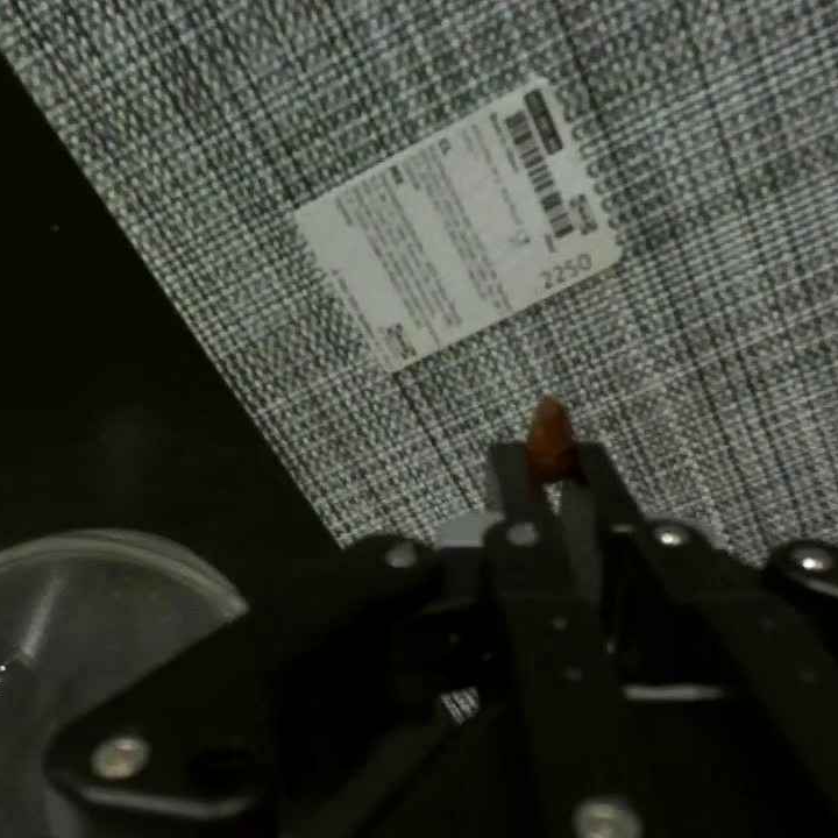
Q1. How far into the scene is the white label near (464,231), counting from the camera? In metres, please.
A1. 0.193

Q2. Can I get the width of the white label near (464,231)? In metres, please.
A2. 0.061

